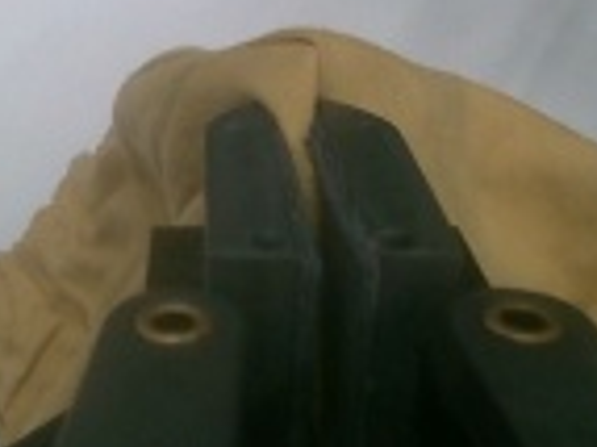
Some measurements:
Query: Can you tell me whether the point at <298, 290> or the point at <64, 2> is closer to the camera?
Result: the point at <298, 290>
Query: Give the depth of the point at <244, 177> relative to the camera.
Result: 9.1 centimeters
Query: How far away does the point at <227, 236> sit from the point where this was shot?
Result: 8.1 centimeters
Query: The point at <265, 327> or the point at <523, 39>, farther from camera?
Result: the point at <523, 39>
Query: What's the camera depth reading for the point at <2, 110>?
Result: 42.2 centimeters
